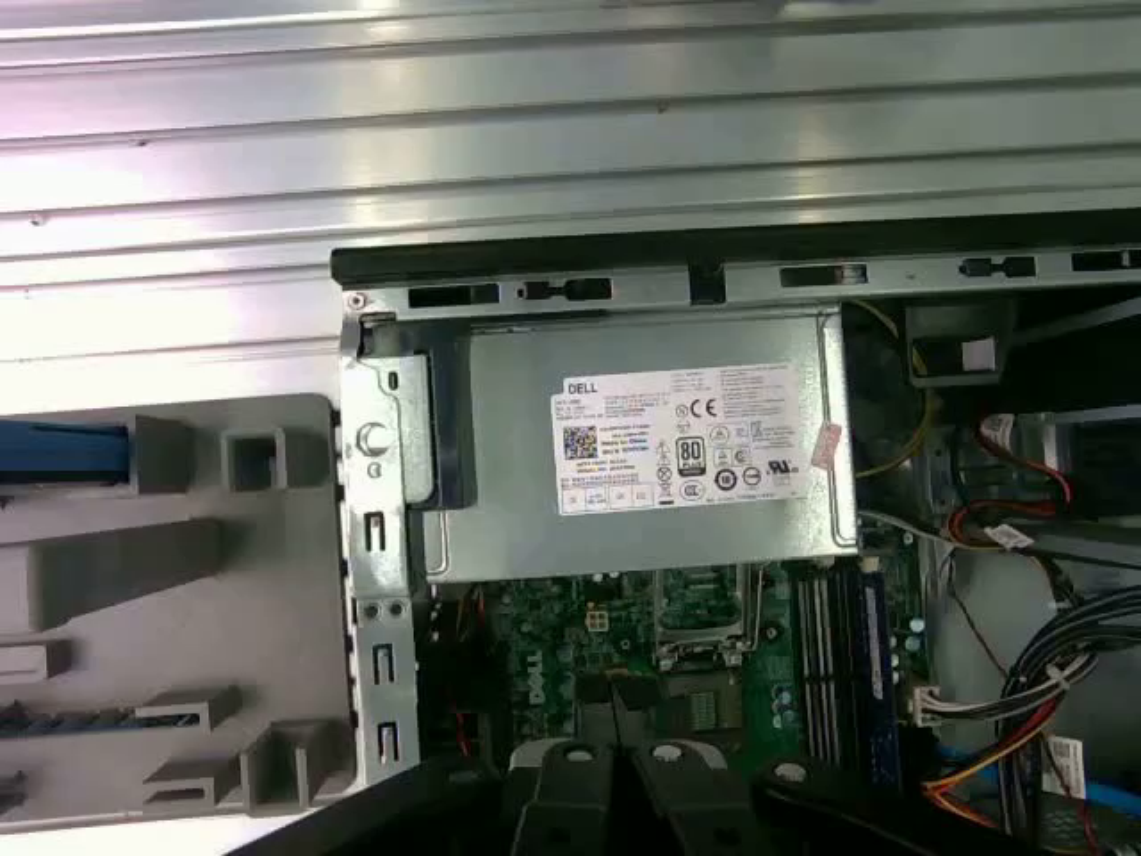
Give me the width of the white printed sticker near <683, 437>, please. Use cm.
4.2 centimetres.
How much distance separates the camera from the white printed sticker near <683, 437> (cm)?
22.0 centimetres.
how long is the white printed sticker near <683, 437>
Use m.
0.076 metres.
